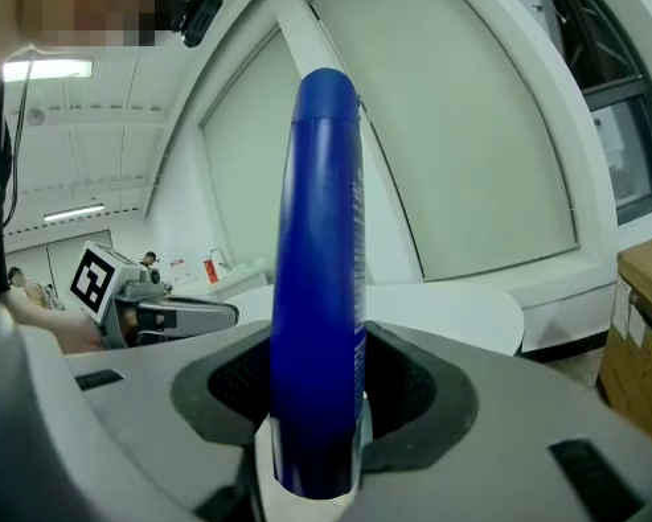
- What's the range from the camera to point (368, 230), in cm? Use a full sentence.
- The z-distance from the camera to point (368, 230) is 97.7 cm.
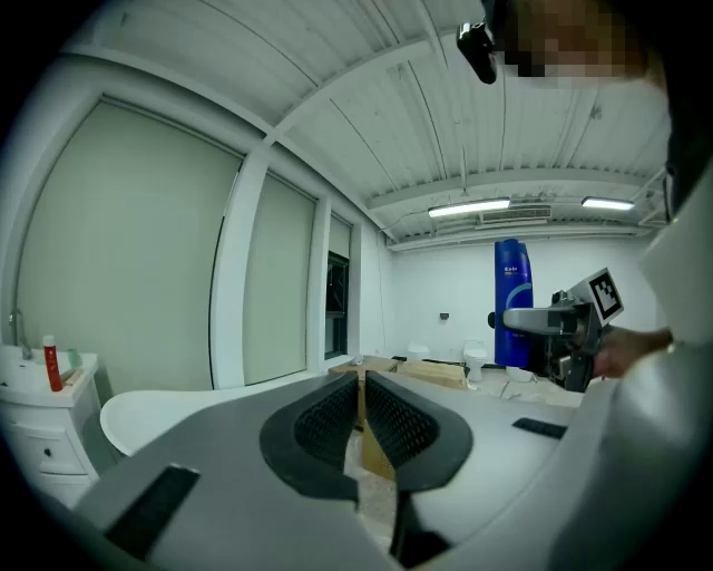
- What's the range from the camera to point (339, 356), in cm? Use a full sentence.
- The z-distance from the camera to point (339, 356) is 249.2 cm.
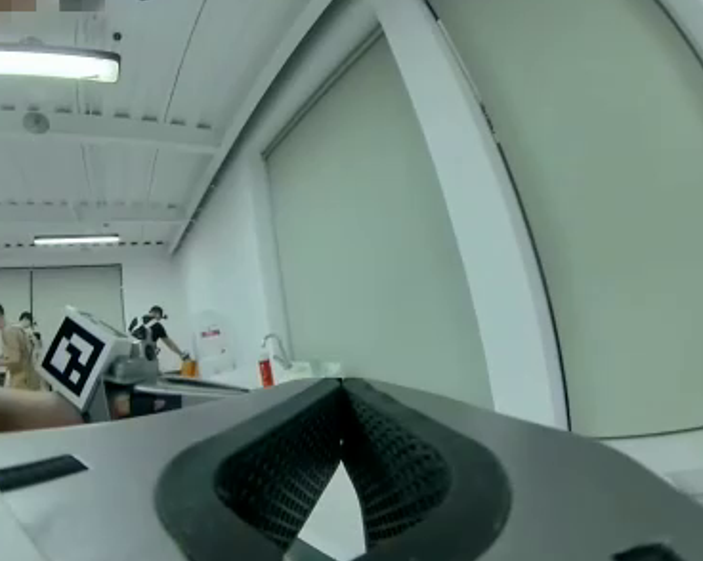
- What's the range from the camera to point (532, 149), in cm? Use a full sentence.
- The z-distance from the camera to point (532, 149) is 90.8 cm.
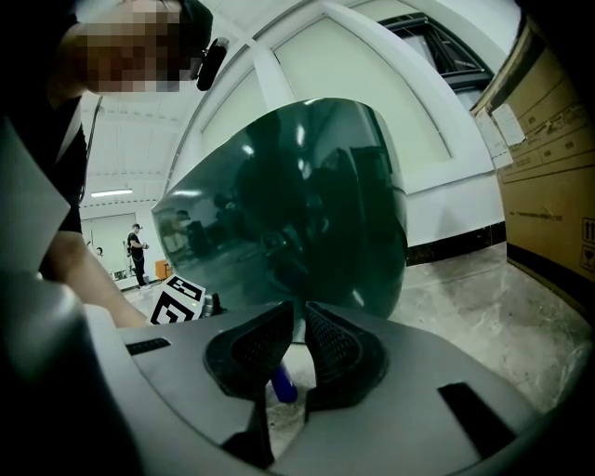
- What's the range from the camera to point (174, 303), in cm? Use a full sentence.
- The z-distance from the camera to point (174, 303) is 13.6 cm.
